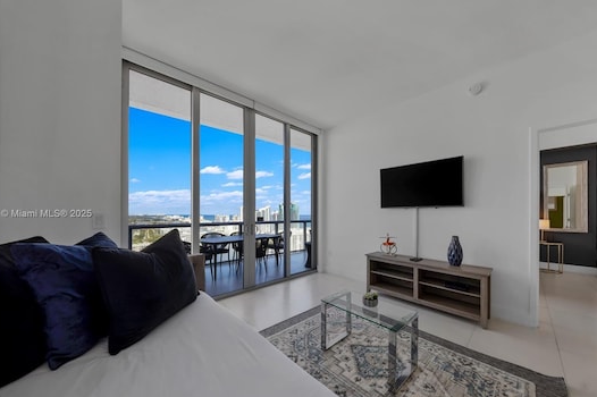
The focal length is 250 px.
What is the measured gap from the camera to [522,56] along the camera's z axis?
98.3 inches

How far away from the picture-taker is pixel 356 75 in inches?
117

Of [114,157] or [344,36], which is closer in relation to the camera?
[114,157]

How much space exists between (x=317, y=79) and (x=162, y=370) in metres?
3.08

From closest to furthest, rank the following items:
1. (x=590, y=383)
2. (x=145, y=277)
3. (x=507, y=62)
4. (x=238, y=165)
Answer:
1. (x=145, y=277)
2. (x=590, y=383)
3. (x=507, y=62)
4. (x=238, y=165)

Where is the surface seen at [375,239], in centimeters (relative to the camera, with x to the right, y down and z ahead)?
(121, 67, 377)

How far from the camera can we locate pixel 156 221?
9.99 feet

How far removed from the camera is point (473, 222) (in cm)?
277

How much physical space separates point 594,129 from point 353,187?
13.1ft

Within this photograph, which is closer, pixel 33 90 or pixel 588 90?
pixel 33 90

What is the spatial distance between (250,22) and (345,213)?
2940mm

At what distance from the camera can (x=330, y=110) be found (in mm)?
3904

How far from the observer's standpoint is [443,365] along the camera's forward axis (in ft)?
5.49

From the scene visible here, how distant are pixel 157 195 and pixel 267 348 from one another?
2.66 metres

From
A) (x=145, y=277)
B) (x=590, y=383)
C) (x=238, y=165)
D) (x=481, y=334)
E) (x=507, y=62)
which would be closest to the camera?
(x=145, y=277)

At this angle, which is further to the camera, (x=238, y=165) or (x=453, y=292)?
(x=238, y=165)

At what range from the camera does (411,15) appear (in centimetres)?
209

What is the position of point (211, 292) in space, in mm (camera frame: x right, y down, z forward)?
(-1150, 1276, 3312)

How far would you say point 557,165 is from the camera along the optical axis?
4348 mm

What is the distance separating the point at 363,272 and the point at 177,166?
3.07 metres

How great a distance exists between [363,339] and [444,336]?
0.76m

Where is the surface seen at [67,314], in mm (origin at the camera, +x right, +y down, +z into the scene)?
(-829, 426, 912)

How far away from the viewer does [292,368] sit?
33.4 inches
